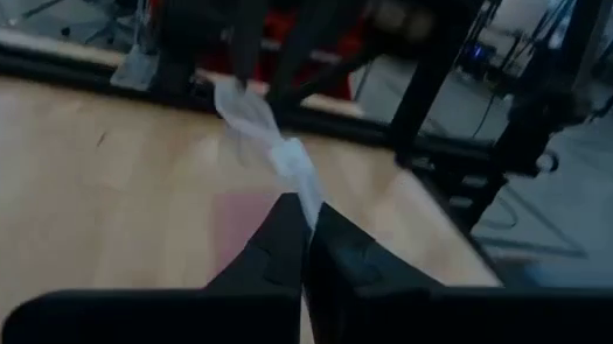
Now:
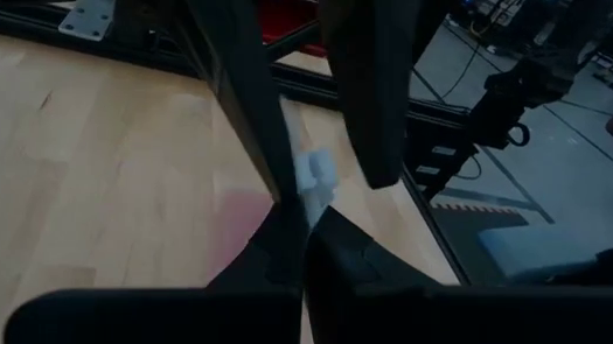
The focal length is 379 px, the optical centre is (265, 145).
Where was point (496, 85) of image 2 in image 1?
[519, 117]
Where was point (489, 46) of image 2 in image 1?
[505, 95]
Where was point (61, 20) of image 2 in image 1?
[111, 74]
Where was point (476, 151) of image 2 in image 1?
[507, 181]
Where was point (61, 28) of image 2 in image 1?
[112, 80]
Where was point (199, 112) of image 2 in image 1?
[237, 147]
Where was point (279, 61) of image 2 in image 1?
[304, 102]
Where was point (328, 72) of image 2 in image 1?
[351, 112]
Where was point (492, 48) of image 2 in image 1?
[508, 97]
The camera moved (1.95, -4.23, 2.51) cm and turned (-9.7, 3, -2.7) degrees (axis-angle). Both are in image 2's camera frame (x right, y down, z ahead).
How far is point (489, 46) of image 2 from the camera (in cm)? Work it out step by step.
In image 1: (505, 95)
Lens distortion: small
Without the rotation = (505, 95) rotated by (9.7, -3, 2.7) degrees = (489, 41)
Parallax in y = 41 - 46 = -5 px, too small to triangulate
Depth by eye ~ 453.7 cm
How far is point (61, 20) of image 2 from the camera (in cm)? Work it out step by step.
In image 1: (111, 74)
Lens distortion: small
Without the rotation = (111, 74) rotated by (9.7, -3, 2.7) degrees = (84, -6)
Parallax in y = -6 - 20 = -26 px
Pixels from centre = -6 - 145 = -151 px
Depth = (focal length * move down - pixels from centre * move ahead) / parallax = (379 * (-4.23) - (-151) * 2.51) / (-26) = (-1603.17 - (-379.01)) / (-26) = -1224.16 / (-26) = 47.1 cm
